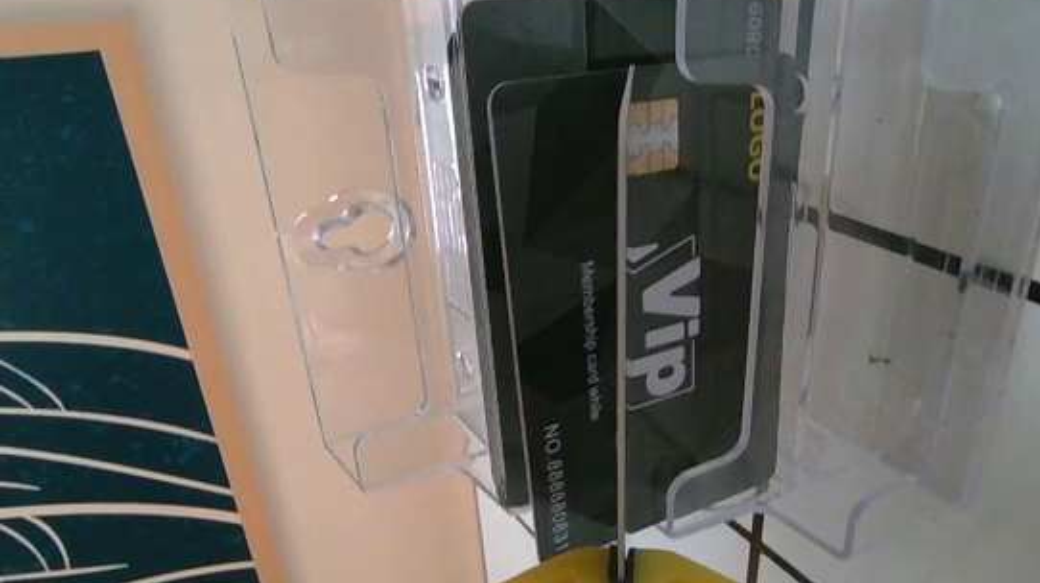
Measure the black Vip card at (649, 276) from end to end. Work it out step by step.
True size ≈ 7.4 cm
Endpoints: (630, 70), (669, 490)
Size in pixels = sqrt((669 - 630)^2 + (490 - 70)^2) = 422 px
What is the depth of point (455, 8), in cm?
10.8
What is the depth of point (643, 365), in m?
0.127
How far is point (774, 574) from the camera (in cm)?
21.1
